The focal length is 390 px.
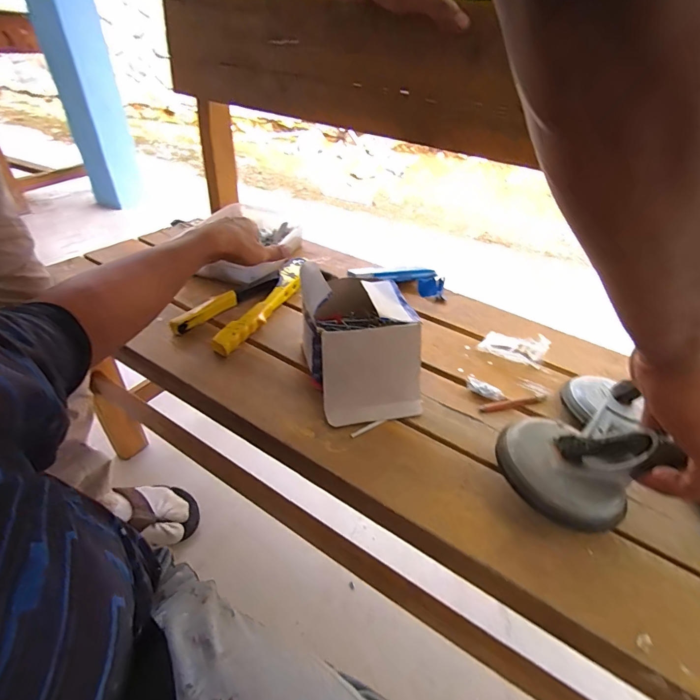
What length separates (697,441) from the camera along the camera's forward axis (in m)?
0.264

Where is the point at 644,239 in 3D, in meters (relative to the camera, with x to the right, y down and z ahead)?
(0.151, -0.056, 0.192)

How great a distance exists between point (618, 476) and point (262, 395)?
35.6cm

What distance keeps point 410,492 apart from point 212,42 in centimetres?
71.2

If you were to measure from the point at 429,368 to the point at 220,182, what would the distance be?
626 millimetres

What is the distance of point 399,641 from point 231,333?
558mm

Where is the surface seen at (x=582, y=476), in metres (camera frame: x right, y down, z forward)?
(0.198, 0.107, 0.324)

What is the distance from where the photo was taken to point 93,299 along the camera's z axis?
367 millimetres

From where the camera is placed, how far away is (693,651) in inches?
11.15

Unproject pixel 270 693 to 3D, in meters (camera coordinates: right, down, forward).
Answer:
(-0.063, 0.274, 0.315)

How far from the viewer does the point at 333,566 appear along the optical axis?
695 millimetres

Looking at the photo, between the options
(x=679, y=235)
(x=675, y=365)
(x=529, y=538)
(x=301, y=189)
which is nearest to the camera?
(x=679, y=235)

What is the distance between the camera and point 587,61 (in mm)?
157

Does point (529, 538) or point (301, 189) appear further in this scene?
point (301, 189)

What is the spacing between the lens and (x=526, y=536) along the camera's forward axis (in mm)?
343

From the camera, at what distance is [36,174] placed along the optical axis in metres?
1.716

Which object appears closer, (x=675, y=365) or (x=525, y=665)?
(x=675, y=365)

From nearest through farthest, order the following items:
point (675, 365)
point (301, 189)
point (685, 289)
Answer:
point (685, 289) → point (675, 365) → point (301, 189)

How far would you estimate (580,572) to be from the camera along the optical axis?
0.321m

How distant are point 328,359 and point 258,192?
8.336ft

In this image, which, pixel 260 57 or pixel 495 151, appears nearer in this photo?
pixel 495 151

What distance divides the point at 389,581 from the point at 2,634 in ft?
1.391

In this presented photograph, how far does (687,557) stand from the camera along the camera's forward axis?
1.100 ft
